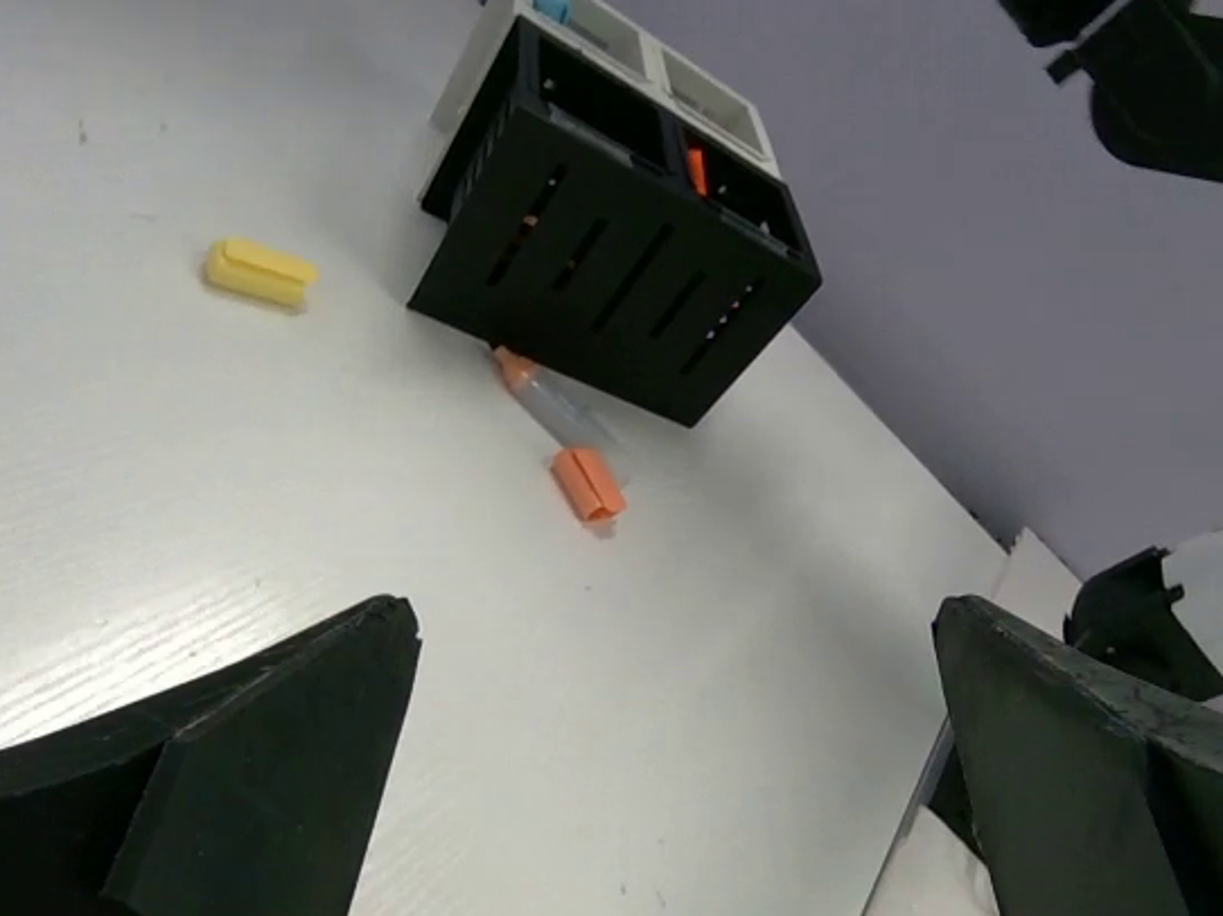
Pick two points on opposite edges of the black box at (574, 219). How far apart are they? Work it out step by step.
Actual size ≈ 21.8 cm
Edges: (448, 153), (779, 328)
Size in pixels = √((779 - 448)² + (328 - 153)²) = 374 px
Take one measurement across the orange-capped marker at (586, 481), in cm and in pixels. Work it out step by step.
Actual size ≈ 4.3 cm
Edges: (569, 446), (605, 519)
Size in pixels = √((605 - 569)² + (519 - 446)²) = 81 px
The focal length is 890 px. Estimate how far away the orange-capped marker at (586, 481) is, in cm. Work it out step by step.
Depth = focal length × actual size / size in pixels = 890 × 4.3 / 81 = 47.2 cm
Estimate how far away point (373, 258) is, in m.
0.474
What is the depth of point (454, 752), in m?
0.328
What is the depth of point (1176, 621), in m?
0.443
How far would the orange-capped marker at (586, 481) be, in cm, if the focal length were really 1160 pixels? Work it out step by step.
Depth = focal length × actual size / size in pixels = 1160 × 4.3 / 81 = 61.6 cm
